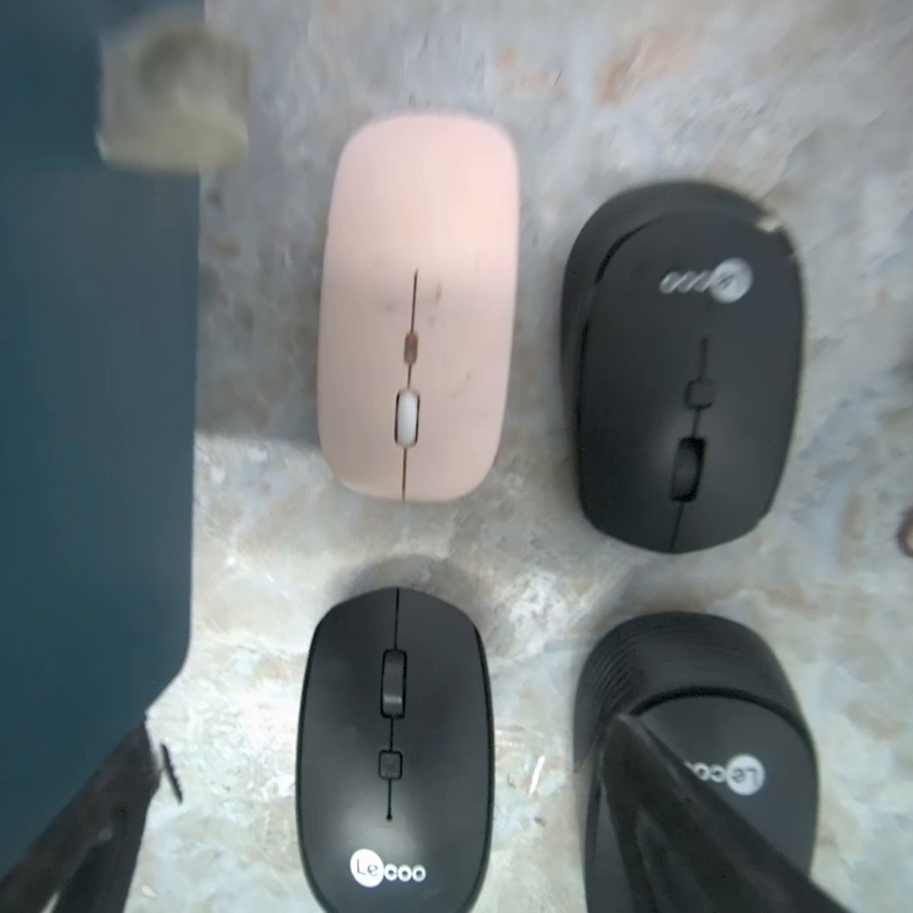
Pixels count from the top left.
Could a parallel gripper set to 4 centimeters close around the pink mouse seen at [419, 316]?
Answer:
no
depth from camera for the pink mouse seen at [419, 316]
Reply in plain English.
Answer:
I'd estimate 14.4 centimeters.
